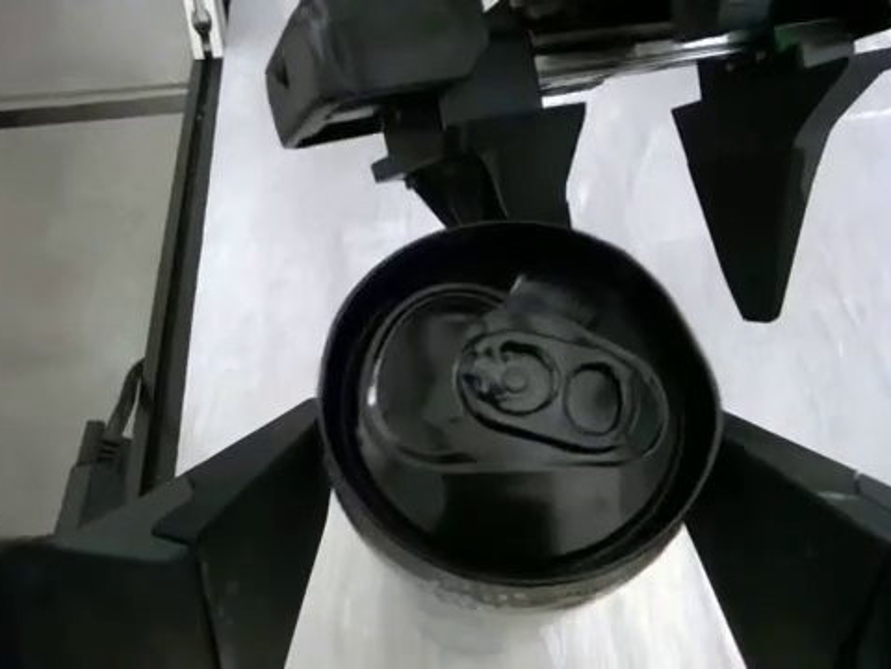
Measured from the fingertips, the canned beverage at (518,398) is 22 mm away.
